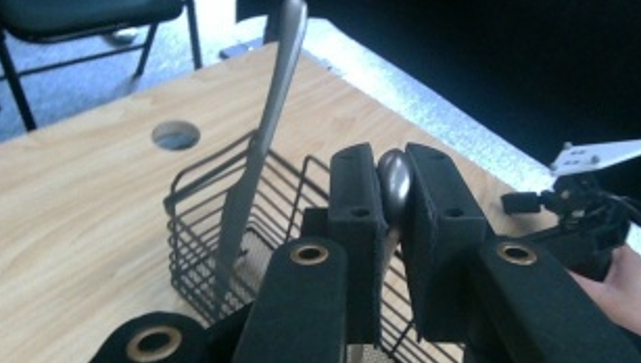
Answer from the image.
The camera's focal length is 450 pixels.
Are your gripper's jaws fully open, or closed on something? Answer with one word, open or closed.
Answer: Closed
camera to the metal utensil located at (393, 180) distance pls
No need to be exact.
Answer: 10 centimeters
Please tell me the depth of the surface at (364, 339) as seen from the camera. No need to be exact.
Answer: 8 centimeters
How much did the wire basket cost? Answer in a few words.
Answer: Can't tell from the photo.
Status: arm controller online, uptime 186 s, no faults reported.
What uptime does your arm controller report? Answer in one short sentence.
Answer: The arm controller reports an uptime of 186 s.
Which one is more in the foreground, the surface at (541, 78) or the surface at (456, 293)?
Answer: The surface at (456, 293)
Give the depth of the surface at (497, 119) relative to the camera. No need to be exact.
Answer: 135 centimeters
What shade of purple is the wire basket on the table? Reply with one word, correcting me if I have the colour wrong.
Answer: Black
